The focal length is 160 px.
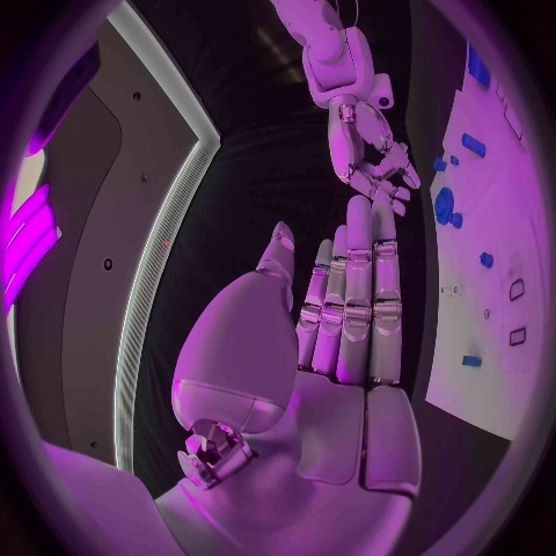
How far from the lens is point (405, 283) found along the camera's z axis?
0.507 meters

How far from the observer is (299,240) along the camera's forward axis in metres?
0.713

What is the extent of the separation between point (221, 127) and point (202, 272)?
1.297 meters

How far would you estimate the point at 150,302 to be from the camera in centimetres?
102.2

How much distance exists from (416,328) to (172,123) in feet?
6.524

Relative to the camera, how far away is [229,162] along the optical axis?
1.147 m

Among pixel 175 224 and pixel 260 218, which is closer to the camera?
pixel 260 218

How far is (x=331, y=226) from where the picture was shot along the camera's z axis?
67.6 cm

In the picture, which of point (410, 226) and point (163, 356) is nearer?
point (410, 226)

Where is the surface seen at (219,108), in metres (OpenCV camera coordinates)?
(-0.592, -1.324, 1.112)

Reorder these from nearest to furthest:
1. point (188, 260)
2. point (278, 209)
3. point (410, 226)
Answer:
point (410, 226), point (278, 209), point (188, 260)

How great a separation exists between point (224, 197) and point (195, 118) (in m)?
0.873

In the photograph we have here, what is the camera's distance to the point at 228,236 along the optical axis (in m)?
0.890

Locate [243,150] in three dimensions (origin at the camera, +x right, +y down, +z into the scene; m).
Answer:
(-0.306, -0.860, 1.129)

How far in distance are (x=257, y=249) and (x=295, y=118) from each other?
0.992 meters

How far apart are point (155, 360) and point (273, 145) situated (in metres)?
1.540

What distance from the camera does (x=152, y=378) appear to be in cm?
83.6

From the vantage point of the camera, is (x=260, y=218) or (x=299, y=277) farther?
(x=260, y=218)

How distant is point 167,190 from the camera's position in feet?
3.406

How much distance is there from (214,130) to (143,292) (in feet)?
4.624

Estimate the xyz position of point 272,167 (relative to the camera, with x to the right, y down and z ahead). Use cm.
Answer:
(-4.9, -58.0, 93.0)

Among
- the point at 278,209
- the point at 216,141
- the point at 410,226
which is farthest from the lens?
the point at 216,141

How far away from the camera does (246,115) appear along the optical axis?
3.774 ft
